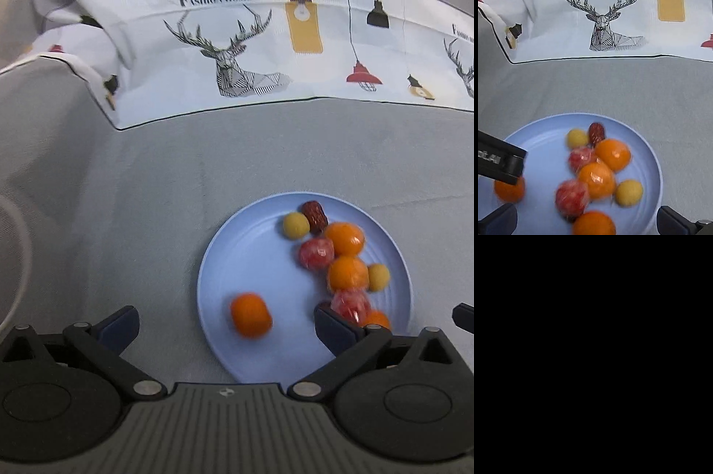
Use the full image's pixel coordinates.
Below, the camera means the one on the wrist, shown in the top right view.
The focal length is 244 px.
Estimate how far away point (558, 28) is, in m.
0.51
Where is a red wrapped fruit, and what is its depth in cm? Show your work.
Pixel: (571, 198)
Edges: (557, 190), (586, 207)
Size in the image = sqrt((586 - 557)^2 + (207 - 190)^2) = 34 px
Physical size: about 3.0 cm
Depth = focal length * physical size / size in the image = 244 * 3.0 / 34 = 21.5 cm
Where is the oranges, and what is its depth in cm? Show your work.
Pixel: (597, 177)
Edges: (588, 163), (608, 197)
Size in the image = sqrt((608 - 588)^2 + (197 - 163)^2) = 39 px
Physical size: about 3.7 cm
Depth = focal length * physical size / size in the image = 244 * 3.7 / 39 = 23.1 cm
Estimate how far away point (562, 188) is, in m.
0.21
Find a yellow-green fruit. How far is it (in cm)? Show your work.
Pixel: (577, 138)
Edges: (566, 140), (587, 135)
Size in the image = sqrt((587 - 566)^2 + (140 - 135)^2) = 22 px
Physical size: about 2.6 cm
Depth = focal length * physical size / size in the image = 244 * 2.6 / 22 = 28.8 cm
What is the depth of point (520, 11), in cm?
47.6
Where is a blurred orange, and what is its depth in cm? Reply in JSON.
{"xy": [508, 191], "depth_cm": 23.8}
